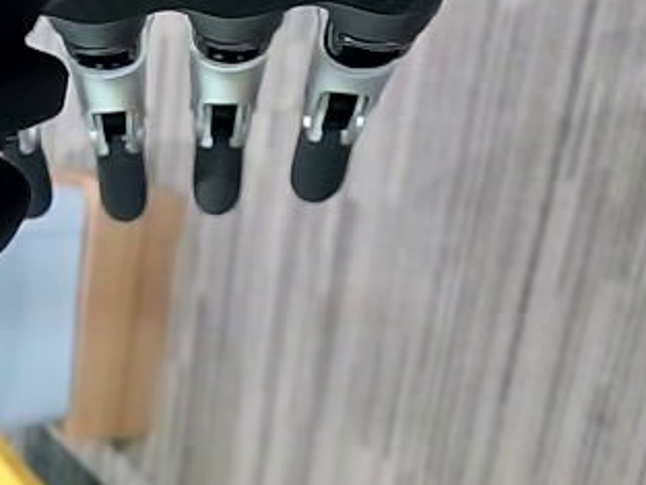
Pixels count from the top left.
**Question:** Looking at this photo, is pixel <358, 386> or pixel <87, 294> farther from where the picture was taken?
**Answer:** Pixel <87, 294>

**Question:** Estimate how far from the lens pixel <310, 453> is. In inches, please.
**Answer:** 28.8 in

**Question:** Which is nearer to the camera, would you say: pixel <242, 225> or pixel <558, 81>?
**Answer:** Pixel <558, 81>

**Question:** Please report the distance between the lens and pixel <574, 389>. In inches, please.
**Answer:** 21.1 in

